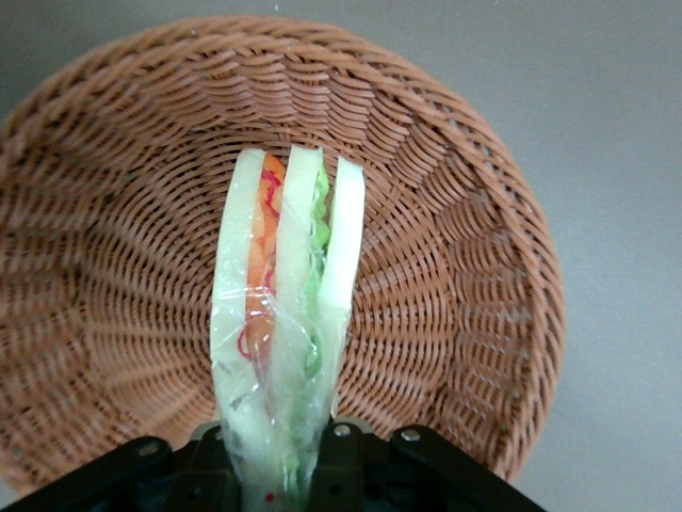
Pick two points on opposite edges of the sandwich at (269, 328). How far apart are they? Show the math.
Actual span ≈ 4.3 cm
Opposite edges: (210, 321), (345, 338)
Span in pixels = √((345 - 210)² + (338 - 321)²) = 136 px
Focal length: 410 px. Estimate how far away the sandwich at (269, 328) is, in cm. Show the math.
Distance = focal length × actual span / span in pixels = 410 × 4.3 / 136 = 13.0 cm
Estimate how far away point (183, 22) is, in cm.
16.6
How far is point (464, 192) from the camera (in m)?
0.195
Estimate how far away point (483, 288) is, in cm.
21.4
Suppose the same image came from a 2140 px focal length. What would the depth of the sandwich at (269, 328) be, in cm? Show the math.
Distance = focal length × actual span / span in pixels = 2140 × 4.3 / 136 = 67.7 cm
